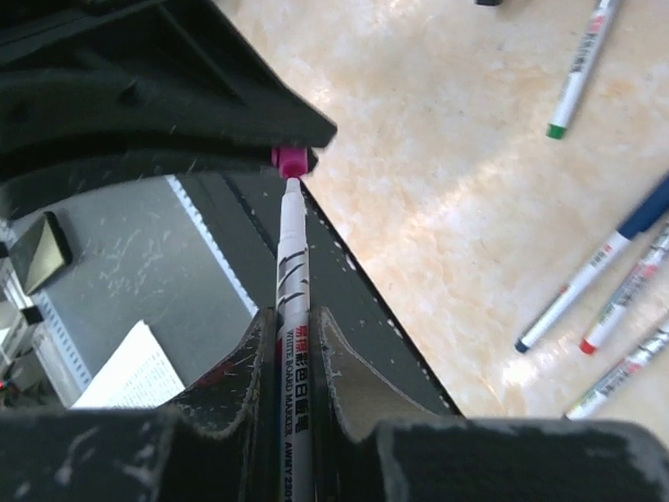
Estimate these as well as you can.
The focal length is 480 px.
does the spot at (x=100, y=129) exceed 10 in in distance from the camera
No
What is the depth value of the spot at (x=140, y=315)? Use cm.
Its depth is about 55.9 cm.
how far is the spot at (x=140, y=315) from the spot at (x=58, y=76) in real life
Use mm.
Looks like 479 mm.
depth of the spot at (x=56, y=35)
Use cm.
Close to 13.1 cm.
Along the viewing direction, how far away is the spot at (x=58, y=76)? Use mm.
Roughly 126 mm from the viewpoint.
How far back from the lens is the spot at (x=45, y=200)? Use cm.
Its depth is about 15.4 cm.
